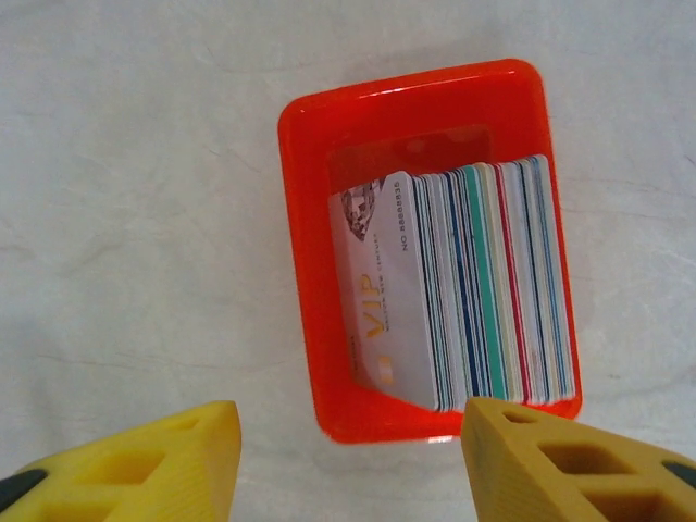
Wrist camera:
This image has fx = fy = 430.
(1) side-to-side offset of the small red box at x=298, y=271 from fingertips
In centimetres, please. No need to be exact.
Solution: 2 cm to the left
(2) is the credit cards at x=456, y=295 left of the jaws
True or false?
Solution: false
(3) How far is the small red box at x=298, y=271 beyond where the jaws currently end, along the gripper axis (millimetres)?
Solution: 70 mm
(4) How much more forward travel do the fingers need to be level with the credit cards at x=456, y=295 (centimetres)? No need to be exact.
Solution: 6 cm
